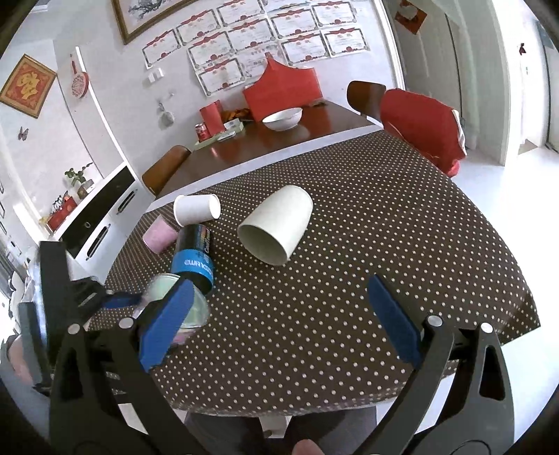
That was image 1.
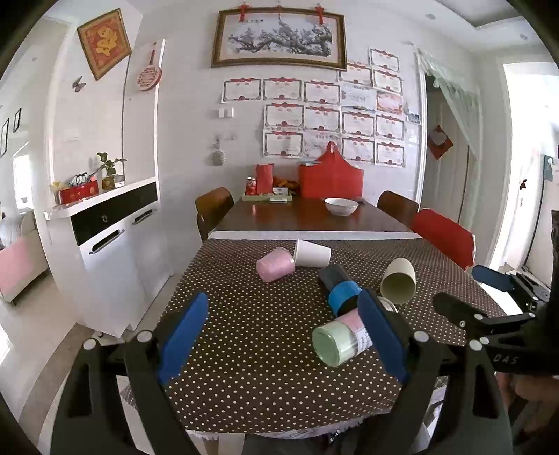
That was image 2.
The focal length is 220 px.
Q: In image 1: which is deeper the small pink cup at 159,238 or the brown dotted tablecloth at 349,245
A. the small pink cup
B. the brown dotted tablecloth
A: A
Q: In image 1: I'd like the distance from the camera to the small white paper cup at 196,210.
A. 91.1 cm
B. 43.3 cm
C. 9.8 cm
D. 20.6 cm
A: B
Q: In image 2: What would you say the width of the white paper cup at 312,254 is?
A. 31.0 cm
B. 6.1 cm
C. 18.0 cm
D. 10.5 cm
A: B
